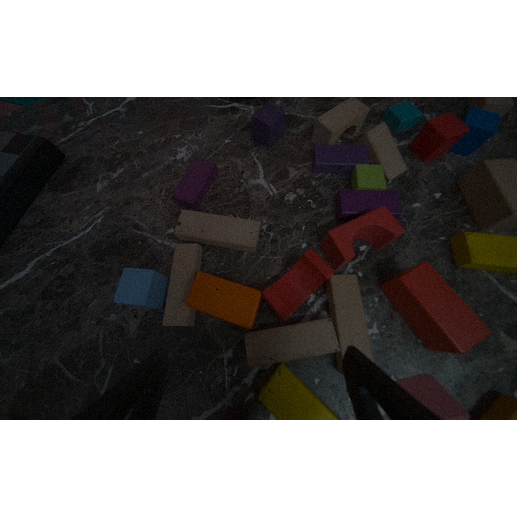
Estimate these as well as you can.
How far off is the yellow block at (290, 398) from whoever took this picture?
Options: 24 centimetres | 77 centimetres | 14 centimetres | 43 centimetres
14 centimetres

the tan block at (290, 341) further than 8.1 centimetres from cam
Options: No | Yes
Yes

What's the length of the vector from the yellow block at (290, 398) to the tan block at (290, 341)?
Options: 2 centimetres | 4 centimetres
4 centimetres

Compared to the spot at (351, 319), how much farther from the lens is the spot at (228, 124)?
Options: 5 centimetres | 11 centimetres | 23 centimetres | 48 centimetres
11 centimetres

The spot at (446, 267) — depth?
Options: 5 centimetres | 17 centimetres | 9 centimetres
17 centimetres

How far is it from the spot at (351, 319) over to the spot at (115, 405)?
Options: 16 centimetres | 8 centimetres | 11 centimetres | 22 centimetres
16 centimetres

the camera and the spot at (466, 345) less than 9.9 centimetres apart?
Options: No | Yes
No

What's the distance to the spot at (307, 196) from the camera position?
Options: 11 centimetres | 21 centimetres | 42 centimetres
21 centimetres

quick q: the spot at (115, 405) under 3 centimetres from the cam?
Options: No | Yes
No

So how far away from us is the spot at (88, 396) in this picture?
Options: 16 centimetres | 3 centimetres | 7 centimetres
16 centimetres

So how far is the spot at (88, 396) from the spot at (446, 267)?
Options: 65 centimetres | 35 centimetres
35 centimetres

